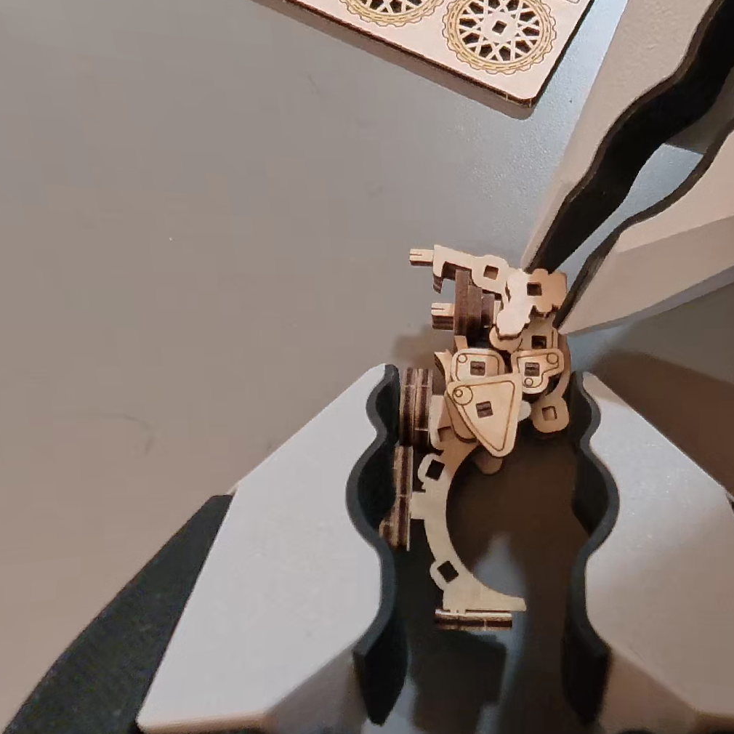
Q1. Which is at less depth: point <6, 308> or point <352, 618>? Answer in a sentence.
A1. Pretty sure it's point <352, 618>.

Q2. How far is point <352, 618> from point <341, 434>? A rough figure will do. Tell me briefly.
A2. Straight line: 4 cm.

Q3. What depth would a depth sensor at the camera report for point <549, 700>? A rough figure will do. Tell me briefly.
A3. Close to 12 cm.

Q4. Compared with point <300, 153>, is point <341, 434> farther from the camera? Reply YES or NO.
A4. NO

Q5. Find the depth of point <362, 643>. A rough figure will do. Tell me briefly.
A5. About 7 cm.

